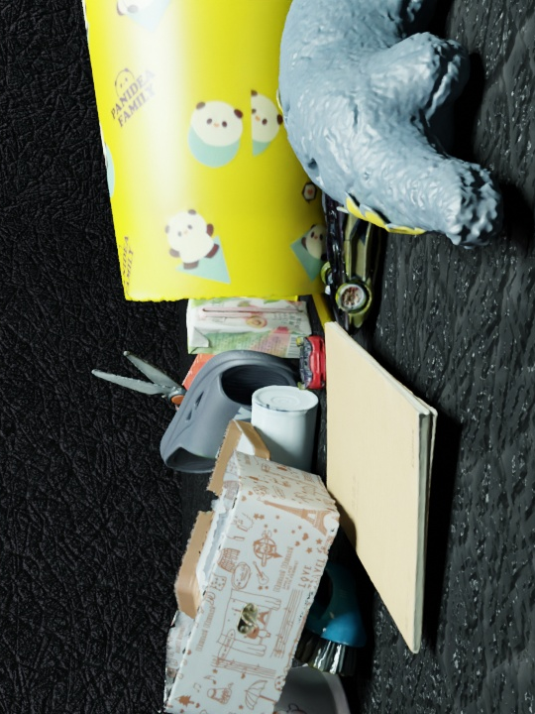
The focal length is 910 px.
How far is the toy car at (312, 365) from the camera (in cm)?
82.2
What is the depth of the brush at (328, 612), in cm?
71.5
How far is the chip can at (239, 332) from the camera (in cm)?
104.0
